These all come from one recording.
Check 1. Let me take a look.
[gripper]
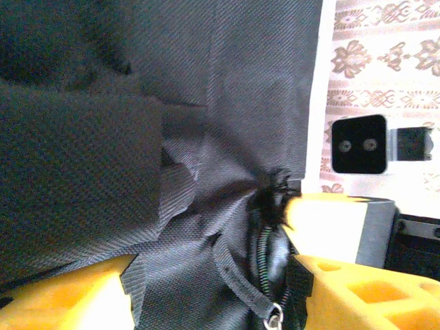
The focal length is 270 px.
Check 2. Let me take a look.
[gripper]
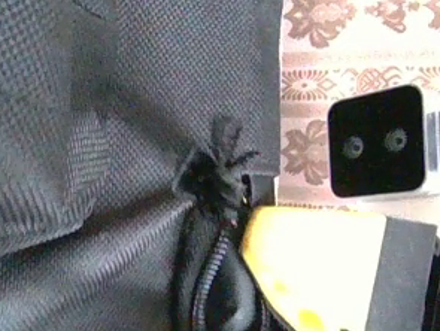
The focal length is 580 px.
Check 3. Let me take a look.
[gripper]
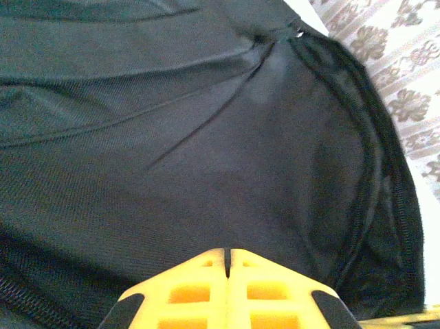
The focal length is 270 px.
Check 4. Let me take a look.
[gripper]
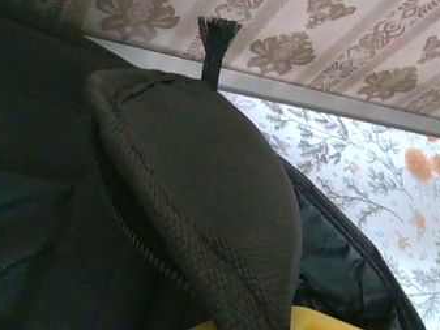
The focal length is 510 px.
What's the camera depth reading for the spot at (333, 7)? Estimated at 0.420 metres.
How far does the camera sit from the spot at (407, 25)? Roughly 0.447 metres.
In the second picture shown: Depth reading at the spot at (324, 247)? The camera is 0.158 metres from the spot at (324, 247).
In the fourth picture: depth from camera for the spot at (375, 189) The camera is 0.502 metres from the spot at (375, 189).
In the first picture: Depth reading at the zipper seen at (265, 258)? Approximately 0.127 metres.
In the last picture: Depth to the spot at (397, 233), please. Somewhere near 0.494 metres.
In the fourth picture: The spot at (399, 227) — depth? Around 0.498 metres.
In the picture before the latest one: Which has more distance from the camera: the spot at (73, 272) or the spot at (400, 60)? That's the spot at (400, 60).
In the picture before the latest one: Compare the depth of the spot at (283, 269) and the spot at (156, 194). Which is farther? The spot at (156, 194) is more distant.
